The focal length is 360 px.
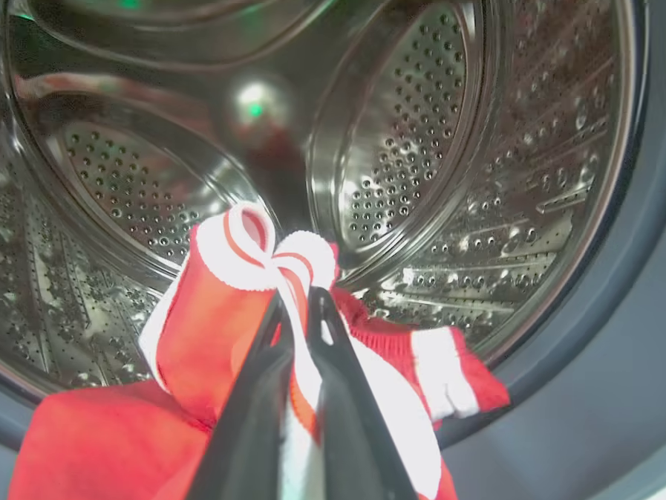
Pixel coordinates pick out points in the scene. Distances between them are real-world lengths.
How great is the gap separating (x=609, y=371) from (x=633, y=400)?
13mm

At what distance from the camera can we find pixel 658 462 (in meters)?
0.122

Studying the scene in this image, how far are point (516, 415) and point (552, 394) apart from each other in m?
0.020

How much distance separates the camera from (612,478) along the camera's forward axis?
132 millimetres

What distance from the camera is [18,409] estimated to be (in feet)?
0.548

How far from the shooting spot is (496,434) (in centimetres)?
17.1

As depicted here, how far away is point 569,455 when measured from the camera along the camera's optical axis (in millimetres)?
145

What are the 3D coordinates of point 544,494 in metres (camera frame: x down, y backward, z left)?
(0.101, -0.147, -0.087)

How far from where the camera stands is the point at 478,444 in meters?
0.174

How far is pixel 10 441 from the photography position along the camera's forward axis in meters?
0.155

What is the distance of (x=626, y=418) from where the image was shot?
13.2 centimetres

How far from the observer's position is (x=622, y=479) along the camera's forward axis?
12.8 centimetres

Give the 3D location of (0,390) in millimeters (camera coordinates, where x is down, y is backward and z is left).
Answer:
(73, -165, 173)

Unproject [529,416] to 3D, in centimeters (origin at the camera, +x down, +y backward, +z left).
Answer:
(7.5, -16.4, -8.8)

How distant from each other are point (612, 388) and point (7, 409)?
0.276 meters
